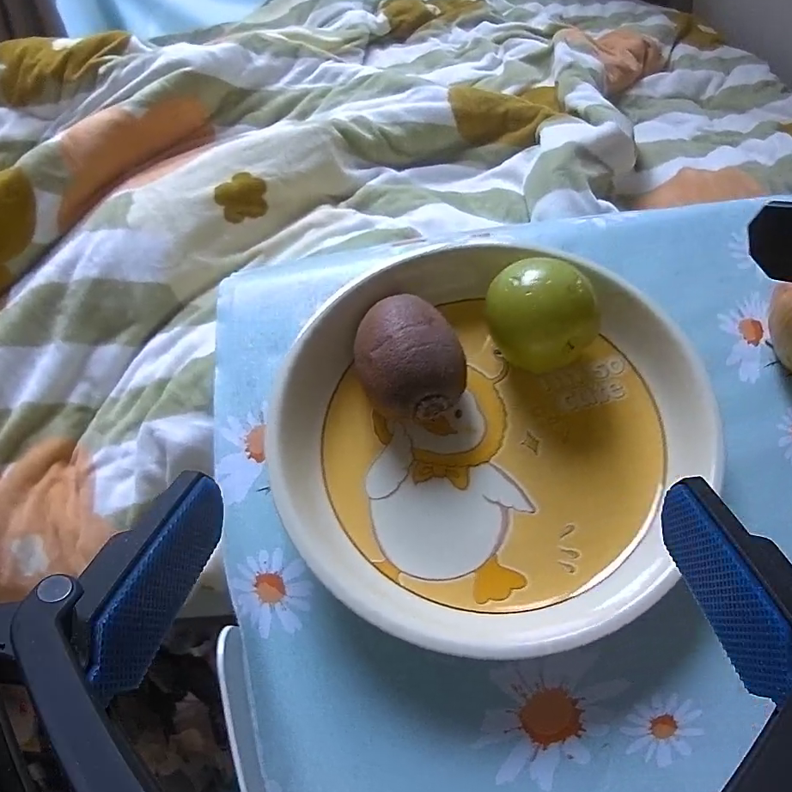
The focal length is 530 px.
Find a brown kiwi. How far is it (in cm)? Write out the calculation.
Location: (411, 351)
Edge pixels: (378, 301), (438, 414)
Span in the image = sqrt((438 - 378)**2 + (414 - 301)**2) = 128 px
Real span ~ 6.4 cm
Distance = focal length * real span / span in the image = 530 * 6.4 / 128 = 26.5 cm
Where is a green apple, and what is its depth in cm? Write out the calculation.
Location: (541, 314)
Edge pixels: (526, 259), (561, 369)
Span in the image = sqrt((561 - 526)**2 + (369 - 259)**2) = 115 px
Real span ~ 5.6 cm
Distance = focal length * real span / span in the image = 530 * 5.6 / 115 = 25.8 cm
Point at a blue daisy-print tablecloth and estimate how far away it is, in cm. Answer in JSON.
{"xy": [380, 746], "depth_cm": 17.4}
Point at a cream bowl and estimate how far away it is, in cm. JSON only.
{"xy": [632, 374], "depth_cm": 27.6}
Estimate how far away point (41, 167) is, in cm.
54.1
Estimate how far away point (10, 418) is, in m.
0.444
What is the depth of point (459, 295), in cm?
29.5
